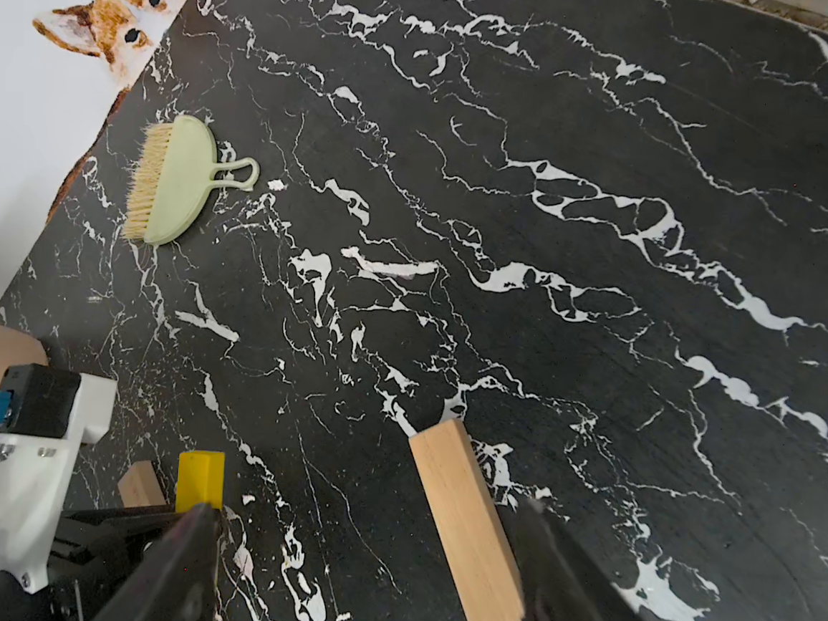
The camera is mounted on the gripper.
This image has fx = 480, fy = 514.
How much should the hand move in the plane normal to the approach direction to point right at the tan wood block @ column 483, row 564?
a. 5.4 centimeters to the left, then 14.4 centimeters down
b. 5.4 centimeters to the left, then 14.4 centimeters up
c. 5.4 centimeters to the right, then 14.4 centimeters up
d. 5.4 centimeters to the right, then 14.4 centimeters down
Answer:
d
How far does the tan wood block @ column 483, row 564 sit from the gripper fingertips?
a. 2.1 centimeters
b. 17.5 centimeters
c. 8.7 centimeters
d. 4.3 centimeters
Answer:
b
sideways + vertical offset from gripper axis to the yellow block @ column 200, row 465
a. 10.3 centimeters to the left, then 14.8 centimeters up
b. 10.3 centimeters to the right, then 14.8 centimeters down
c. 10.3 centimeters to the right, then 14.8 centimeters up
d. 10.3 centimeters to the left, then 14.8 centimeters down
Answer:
d
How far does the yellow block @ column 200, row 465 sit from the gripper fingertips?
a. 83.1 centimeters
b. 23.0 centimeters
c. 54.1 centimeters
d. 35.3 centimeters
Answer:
b
